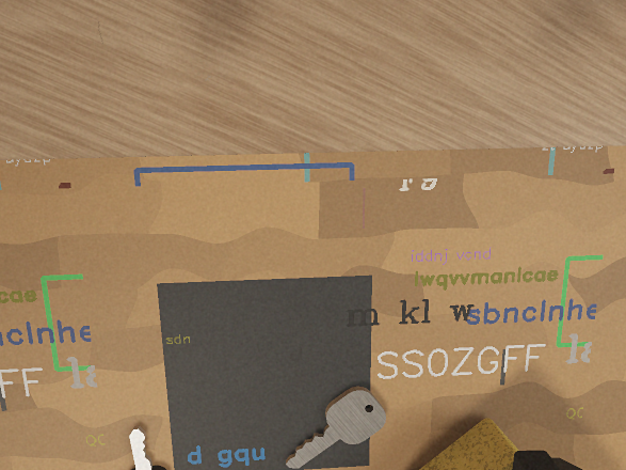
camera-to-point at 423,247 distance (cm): 22.1
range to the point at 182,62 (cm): 19.8
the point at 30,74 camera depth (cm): 19.4
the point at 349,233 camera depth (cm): 21.7
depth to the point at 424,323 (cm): 22.9
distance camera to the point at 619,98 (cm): 21.6
